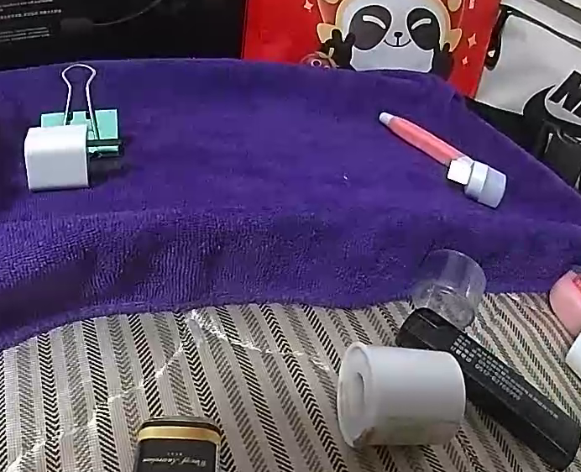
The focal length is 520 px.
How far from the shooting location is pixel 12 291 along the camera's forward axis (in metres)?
0.138

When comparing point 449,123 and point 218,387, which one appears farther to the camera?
point 449,123

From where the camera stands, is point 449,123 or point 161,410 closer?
point 161,410

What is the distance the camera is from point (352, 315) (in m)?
0.194

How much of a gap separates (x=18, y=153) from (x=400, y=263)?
19.8 centimetres

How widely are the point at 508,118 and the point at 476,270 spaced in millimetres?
321

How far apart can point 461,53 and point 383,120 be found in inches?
5.82

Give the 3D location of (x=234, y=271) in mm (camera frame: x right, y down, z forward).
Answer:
(-19, 12, 174)

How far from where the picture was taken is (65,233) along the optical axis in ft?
0.472

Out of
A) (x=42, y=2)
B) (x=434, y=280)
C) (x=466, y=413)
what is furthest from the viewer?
(x=42, y=2)

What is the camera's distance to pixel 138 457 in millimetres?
115

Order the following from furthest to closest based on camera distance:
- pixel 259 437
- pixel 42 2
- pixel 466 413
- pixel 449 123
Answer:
pixel 449 123 > pixel 42 2 > pixel 466 413 > pixel 259 437

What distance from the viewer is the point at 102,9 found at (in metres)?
0.329

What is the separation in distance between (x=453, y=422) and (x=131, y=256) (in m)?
0.109

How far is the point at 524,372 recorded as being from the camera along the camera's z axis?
0.193 metres

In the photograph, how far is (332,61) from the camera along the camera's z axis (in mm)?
400

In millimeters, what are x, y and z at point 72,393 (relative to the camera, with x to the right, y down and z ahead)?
(-65, 46, 138)

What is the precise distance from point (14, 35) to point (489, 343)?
0.342 meters

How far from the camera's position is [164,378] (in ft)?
0.491

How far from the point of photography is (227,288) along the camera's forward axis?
0.178 m

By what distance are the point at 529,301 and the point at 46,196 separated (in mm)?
235

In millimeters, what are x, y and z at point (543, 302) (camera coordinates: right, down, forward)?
(130, 24, 241)
